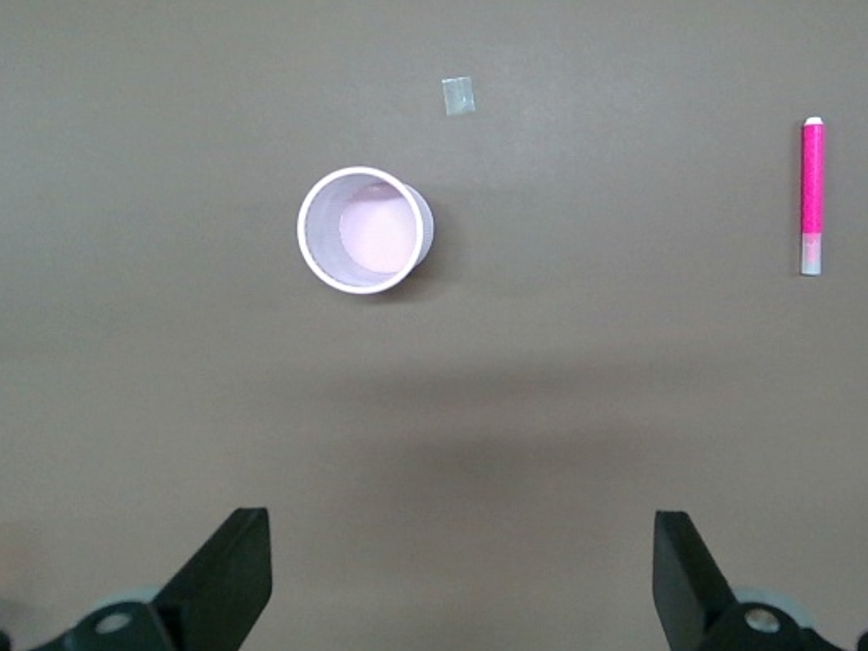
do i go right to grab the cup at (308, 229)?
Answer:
no
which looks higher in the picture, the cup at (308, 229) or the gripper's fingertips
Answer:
the cup at (308, 229)
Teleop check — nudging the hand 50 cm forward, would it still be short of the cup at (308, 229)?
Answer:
no
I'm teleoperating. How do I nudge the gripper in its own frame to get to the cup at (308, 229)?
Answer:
13.1 cm to the left, 7.1 cm up and 30.6 cm forward
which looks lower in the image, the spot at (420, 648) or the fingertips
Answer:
the spot at (420, 648)
